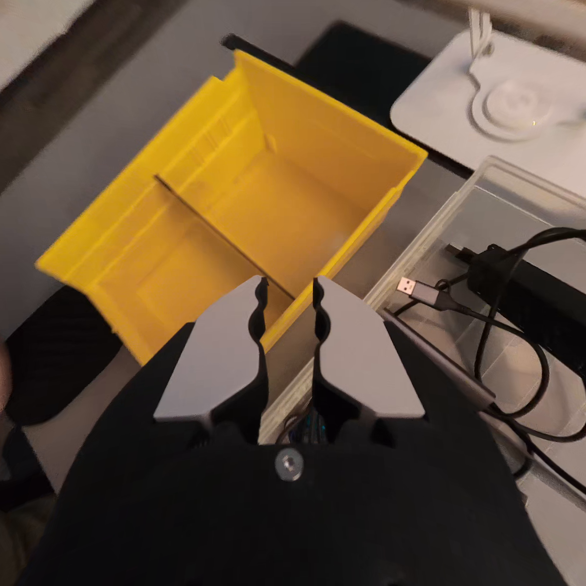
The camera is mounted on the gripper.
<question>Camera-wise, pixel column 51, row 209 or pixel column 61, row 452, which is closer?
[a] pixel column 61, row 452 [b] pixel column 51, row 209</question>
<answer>[a] pixel column 61, row 452</answer>
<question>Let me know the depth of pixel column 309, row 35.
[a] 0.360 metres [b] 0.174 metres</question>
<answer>[a] 0.360 metres</answer>
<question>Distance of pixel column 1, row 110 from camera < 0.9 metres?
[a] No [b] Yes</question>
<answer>[a] No</answer>
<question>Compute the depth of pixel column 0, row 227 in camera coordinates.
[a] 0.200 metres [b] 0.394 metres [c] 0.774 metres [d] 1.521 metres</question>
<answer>[b] 0.394 metres</answer>
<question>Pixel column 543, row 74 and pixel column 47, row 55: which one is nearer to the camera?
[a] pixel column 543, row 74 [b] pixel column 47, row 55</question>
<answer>[a] pixel column 543, row 74</answer>
